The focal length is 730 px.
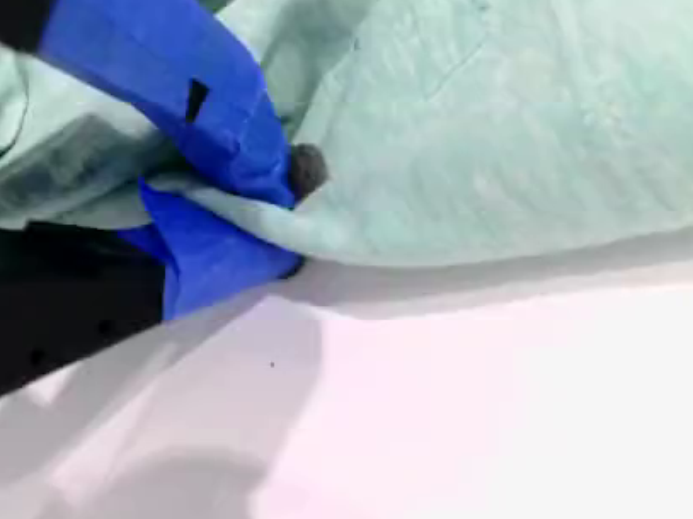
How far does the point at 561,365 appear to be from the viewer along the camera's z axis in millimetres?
118

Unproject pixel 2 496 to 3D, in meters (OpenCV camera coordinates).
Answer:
(-0.071, 0.054, 0.156)

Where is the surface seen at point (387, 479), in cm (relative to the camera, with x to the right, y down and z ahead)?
(0.7, 4.0, 12.3)

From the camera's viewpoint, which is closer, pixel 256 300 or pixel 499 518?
pixel 499 518

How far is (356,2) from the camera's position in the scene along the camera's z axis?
0.137 m

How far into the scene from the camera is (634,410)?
0.111m

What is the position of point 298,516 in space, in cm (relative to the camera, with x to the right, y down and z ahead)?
(-0.8, 4.9, 12.7)

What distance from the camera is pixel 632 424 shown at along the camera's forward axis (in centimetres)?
11.0

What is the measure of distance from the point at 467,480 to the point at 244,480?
0.041m

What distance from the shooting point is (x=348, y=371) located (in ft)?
0.435

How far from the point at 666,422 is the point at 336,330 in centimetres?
5.8

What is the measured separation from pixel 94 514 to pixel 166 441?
20 mm

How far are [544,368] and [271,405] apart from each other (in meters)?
0.051

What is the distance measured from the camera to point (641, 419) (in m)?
0.110

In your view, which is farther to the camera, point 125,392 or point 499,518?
point 125,392

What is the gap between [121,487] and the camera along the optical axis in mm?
145

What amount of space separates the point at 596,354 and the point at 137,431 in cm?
9.0

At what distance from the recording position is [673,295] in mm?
114

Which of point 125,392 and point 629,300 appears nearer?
point 629,300

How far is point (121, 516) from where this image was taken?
0.142 metres

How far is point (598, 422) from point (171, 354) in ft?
0.275
